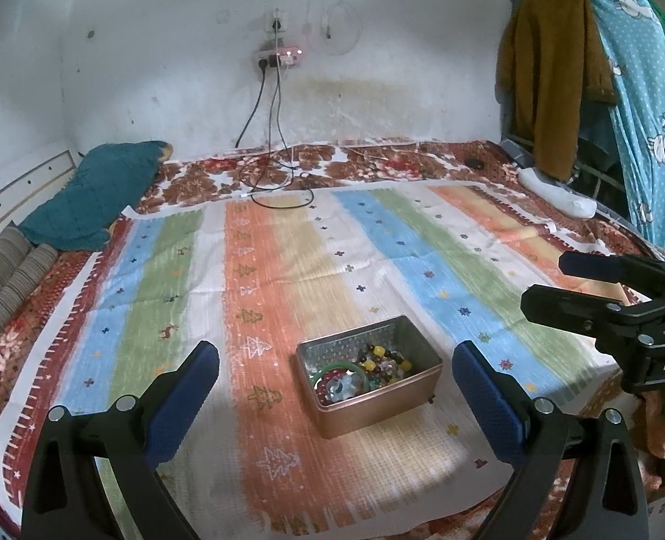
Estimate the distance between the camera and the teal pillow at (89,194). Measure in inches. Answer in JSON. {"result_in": 24.2}
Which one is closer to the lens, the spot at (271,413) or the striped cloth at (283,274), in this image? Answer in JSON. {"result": "spot at (271,413)"}
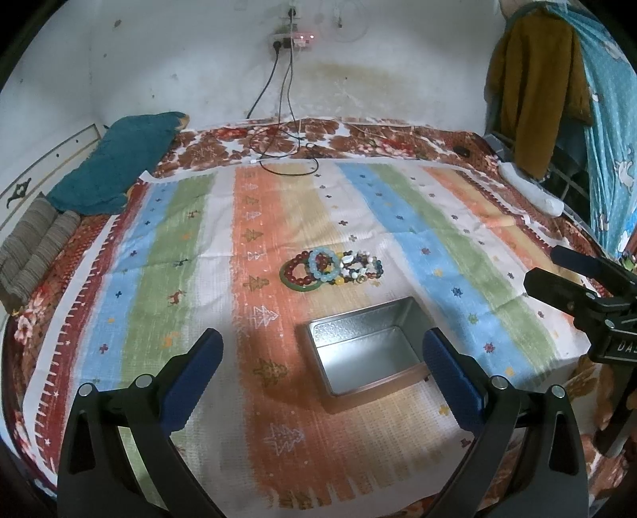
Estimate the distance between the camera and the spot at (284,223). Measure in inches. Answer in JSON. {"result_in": 19.5}
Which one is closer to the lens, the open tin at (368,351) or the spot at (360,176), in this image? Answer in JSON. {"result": "open tin at (368,351)"}
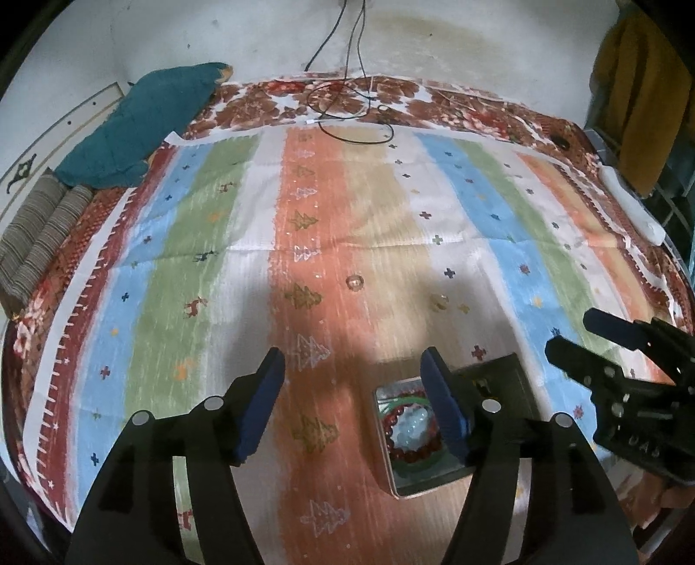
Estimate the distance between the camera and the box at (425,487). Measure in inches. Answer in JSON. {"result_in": 5.8}
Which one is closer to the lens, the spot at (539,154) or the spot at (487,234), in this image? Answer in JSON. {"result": "spot at (487,234)"}
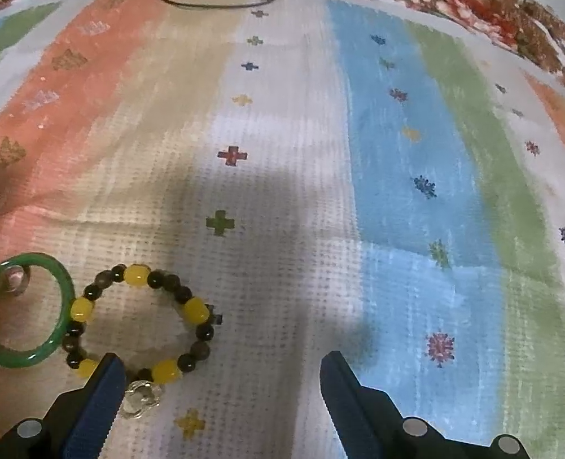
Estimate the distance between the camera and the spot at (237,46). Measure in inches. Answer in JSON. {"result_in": 12.1}
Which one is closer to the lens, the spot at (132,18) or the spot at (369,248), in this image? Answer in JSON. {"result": "spot at (369,248)"}
